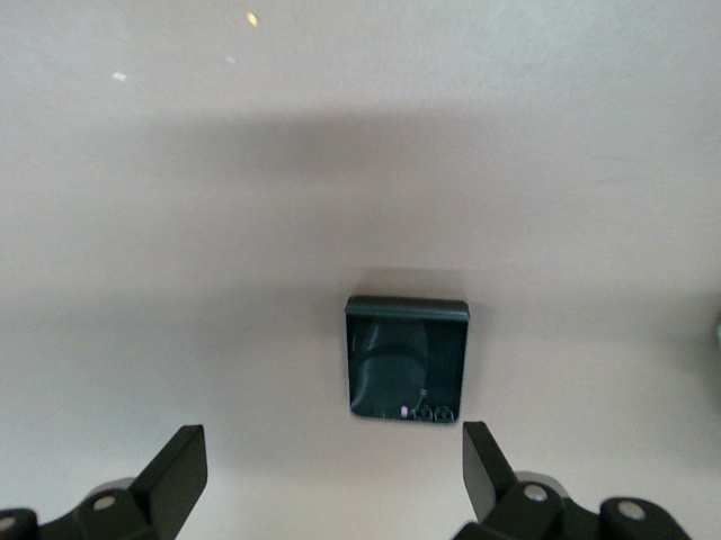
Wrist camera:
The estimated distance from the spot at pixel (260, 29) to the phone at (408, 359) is 19 centimeters.
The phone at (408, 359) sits 26 centimeters from the camera.
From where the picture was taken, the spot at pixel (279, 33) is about 21 centimeters away.
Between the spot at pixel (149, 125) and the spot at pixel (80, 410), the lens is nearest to the spot at pixel (149, 125).
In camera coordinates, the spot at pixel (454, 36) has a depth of 20 centimeters.
